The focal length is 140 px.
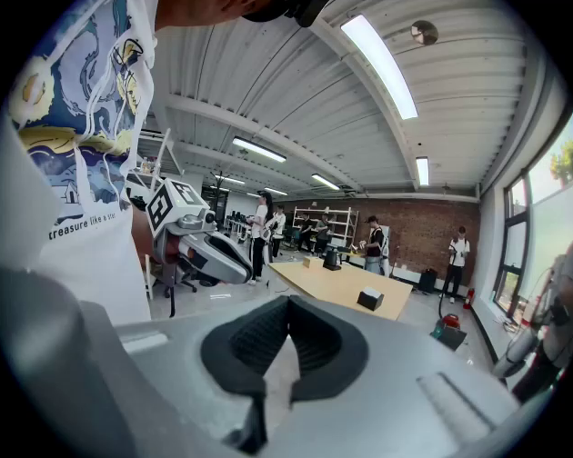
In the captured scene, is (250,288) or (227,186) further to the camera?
(227,186)

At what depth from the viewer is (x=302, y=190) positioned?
564.5cm

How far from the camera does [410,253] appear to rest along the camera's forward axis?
314.7 centimetres

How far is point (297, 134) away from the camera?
7.801ft

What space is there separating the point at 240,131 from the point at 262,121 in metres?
0.678

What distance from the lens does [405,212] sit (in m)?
3.370

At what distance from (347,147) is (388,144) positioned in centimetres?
83.2

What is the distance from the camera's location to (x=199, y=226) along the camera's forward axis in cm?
19.4

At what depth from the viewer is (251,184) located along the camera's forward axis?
536.7cm

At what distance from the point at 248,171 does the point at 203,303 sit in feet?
15.591

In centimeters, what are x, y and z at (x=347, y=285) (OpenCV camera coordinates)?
(46.7, 43.7, 94.6)

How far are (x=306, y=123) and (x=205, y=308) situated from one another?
318.1cm

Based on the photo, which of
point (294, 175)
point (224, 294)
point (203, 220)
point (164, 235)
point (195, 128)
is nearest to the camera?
point (164, 235)

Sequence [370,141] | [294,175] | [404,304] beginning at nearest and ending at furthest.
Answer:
[404,304], [370,141], [294,175]

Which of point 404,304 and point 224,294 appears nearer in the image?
point 404,304

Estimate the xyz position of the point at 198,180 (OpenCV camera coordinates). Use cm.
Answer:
(-385.1, -211.9, 521.6)

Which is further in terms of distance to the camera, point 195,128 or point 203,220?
point 195,128

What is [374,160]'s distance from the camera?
2637 millimetres

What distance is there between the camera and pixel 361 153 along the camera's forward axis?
8.293 ft

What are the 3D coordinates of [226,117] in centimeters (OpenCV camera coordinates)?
(-105.2, -191.3, 184.9)

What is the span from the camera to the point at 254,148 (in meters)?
2.503

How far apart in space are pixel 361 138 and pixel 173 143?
14.988 ft

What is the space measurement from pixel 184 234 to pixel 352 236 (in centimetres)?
532.2
